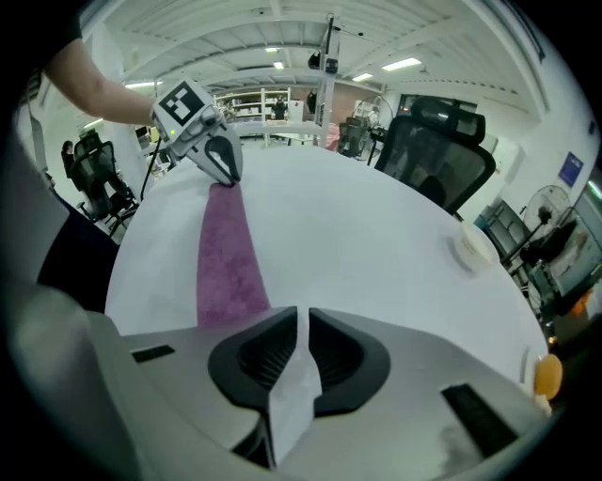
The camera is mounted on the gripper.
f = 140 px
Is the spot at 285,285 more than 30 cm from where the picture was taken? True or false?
False

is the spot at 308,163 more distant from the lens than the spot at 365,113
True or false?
False

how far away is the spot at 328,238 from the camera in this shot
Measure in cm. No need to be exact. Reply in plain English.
The camera is separated from the spot at 328,238 by 19 cm.

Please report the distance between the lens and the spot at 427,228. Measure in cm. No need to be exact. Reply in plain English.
The spot at 427,228 lies at roughly 22 cm from the camera.

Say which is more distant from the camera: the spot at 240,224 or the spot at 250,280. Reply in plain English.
Between the spot at 240,224 and the spot at 250,280, the one lying at greater depth is the spot at 240,224.

